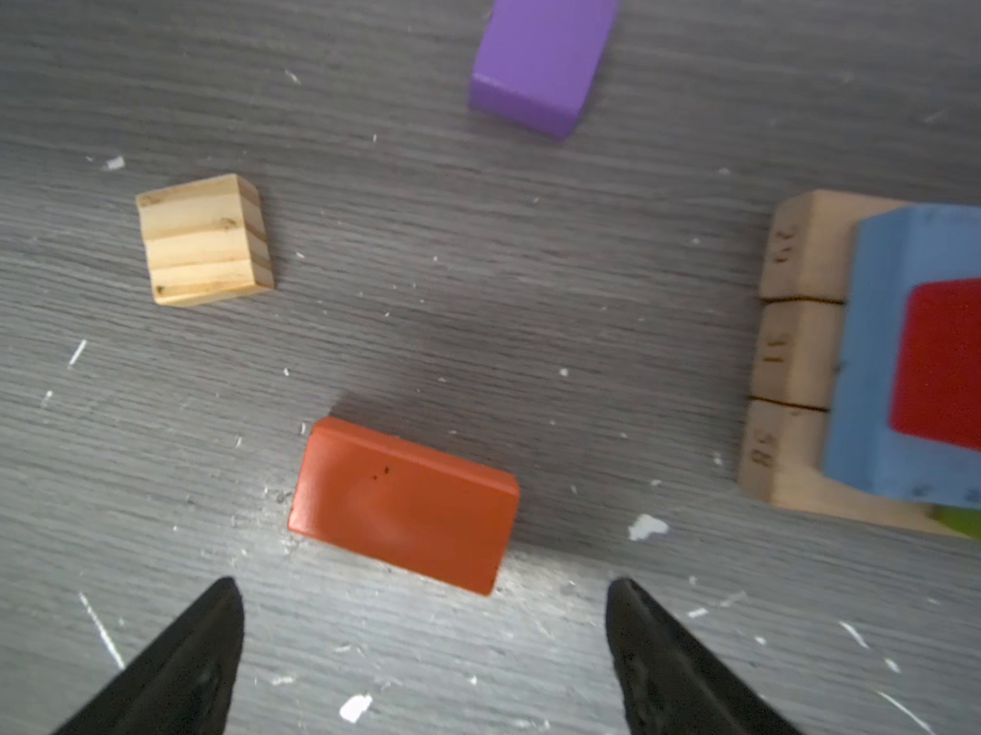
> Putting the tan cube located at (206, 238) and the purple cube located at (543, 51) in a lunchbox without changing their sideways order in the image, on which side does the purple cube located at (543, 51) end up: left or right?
right
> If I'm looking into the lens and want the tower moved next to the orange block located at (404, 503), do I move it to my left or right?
right
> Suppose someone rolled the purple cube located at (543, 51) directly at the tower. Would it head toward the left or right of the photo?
right
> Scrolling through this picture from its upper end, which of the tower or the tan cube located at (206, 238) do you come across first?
the tan cube
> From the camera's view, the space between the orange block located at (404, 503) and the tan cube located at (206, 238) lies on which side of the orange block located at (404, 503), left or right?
left
